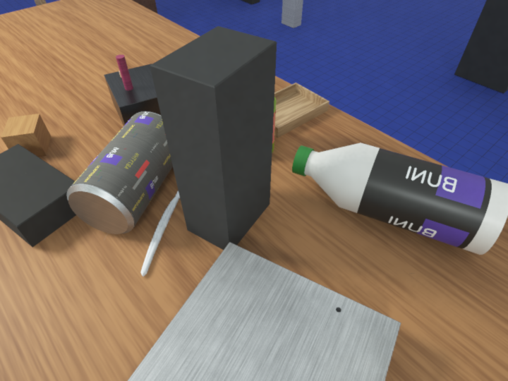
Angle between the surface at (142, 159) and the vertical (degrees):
48
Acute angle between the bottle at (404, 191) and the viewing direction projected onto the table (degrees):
64
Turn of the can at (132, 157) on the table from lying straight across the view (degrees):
75
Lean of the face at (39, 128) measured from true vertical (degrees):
0
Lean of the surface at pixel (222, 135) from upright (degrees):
1
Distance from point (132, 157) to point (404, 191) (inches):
10
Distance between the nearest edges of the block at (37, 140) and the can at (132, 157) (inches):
4
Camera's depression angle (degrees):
46
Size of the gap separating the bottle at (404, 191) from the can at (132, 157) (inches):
5
